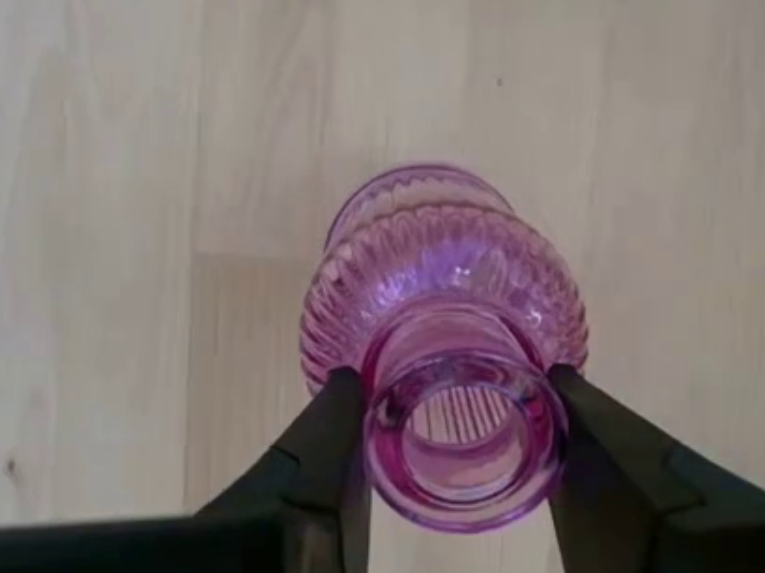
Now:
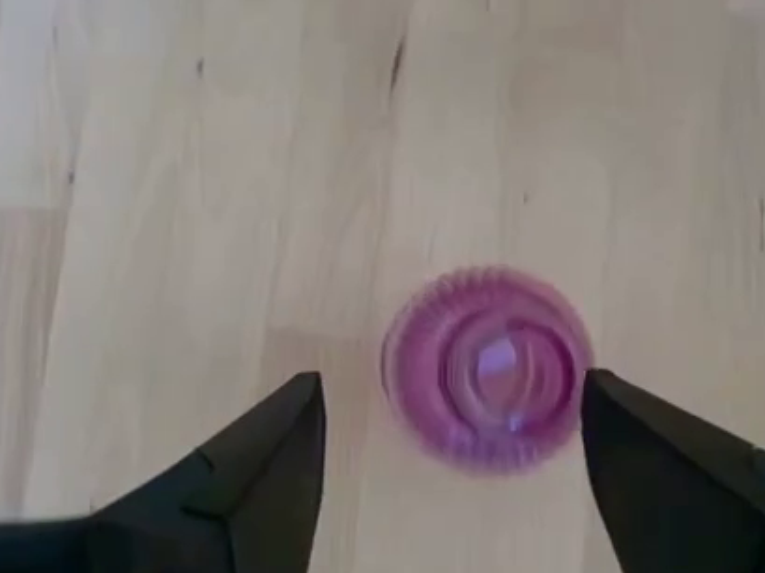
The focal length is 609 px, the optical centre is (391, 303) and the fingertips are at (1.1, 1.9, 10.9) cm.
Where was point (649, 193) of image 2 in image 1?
[648, 74]
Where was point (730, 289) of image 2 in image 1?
[737, 188]
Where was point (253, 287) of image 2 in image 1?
[172, 200]
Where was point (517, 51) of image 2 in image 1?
out of view
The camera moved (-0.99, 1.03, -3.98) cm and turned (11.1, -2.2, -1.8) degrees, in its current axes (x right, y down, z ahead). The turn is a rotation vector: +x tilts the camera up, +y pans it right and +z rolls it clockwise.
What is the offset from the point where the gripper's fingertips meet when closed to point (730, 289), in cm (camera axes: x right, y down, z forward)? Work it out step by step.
Same point in image 1: (737, 188)
Lens distortion: small
Corrected for the turn = (737, 188) rotated by (-11.1, 2.2, 1.8) degrees = (764, 317)
Parallax in x = 764 − 730 = 34 px
Pixels from centre = 764 − 391 = 373 px
Depth = (focal length × move right − pixels from centre × move ahead) ÷ parallax = (609 × (-0.99) − 373 × (-3.98)) ÷ 34 = (-602.91 − (-1484.54)) ÷ 34 = 881.63 ÷ 34 = 25.9 cm
Right of the camera = (x − centre x) × depth ÷ focal length = (730 − 391) × 25.9 ÷ 609 = 14.4 cm
Down from the camera = (y − centre y) × depth ÷ focal length = (289 − 303) × 25.9 ÷ 609 = -0.6 cm
Offset = (right, down, depth) − fingertips = (14.4, -0.6, 25.9) − (1.1, 1.9, 10.9) = (13.3, -2.5, 15.0) cm
Would closing now pinch that exact spot? no
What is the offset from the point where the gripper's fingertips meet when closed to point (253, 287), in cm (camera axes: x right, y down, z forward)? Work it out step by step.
Same point in image 1: (172, 200)
Lens distortion: small
Corrected for the turn = (172, 200) rotated by (-11.1, 2.2, 1.8) degrees = (202, 313)
Parallax in x = 202 − 253 = -51 px
Pixels from centre = 202 − 391 = -189 px
Depth = (focal length × move right − pixels from centre × move ahead) ÷ parallax = (609 × (-0.99) − (-189) × (-3.98)) ÷ (-51) = (-602.91 − 752.22) ÷ (-51) = -1355.13 ÷ (-51) = 26.6 cm
Right of the camera = (x − centre x) × depth ÷ focal length = (253 − 391) × 26.6 ÷ 609 = -6.0 cm
Down from the camera = (y − centre y) × depth ÷ focal length = (287 − 303) × 26.6 ÷ 609 = -0.7 cm
Offset = (right, down, depth) − fingertips = (-6.0, -0.7, 26.6) − (1.1, 1.9, 10.9) = (-7.1, -2.6, 15.7) cm
Would closing now pinch that exact spot? no
